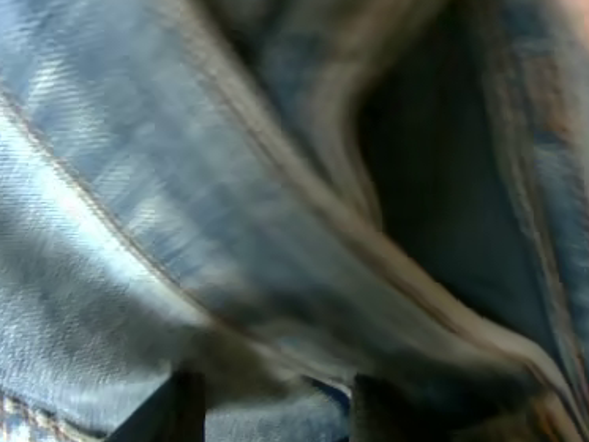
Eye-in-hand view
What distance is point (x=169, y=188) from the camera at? The camera is 9.3 centimeters from point (x=169, y=188).
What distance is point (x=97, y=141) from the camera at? The camera is 9.2 centimeters from point (x=97, y=141).
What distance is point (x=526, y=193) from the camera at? The camera is 9.5 centimeters from point (x=526, y=193).
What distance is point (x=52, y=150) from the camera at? The camera is 9.4 centimeters from point (x=52, y=150).
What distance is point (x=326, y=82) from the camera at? The camera is 8.8 centimeters from point (x=326, y=82).
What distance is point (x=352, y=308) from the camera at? The camera is 9.7 centimeters from point (x=352, y=308).
